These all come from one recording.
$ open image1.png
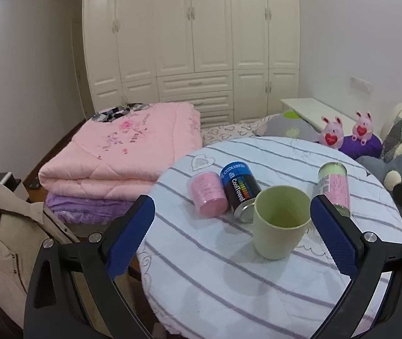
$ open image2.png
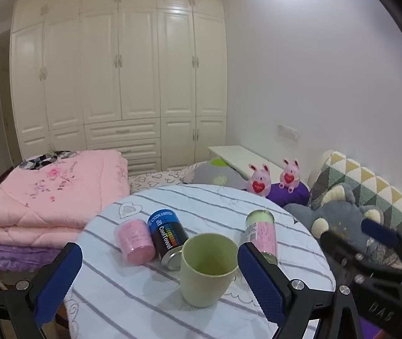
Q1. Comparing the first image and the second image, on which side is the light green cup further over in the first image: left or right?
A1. right

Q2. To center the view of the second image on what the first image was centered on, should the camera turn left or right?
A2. left

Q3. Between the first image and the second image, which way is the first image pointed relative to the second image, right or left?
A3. left

